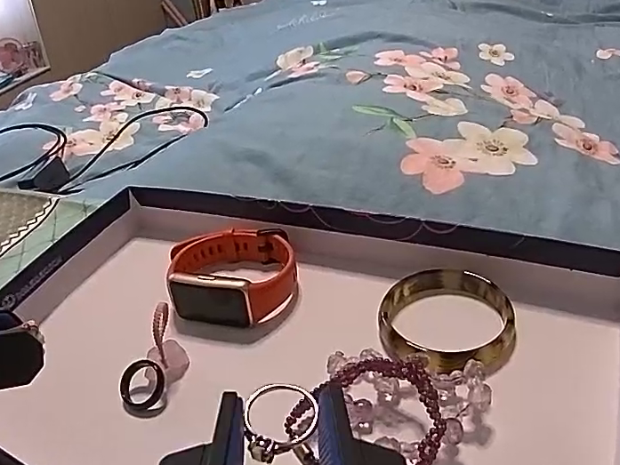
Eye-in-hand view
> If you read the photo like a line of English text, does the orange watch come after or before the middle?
before
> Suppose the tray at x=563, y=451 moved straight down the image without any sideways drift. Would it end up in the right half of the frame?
yes
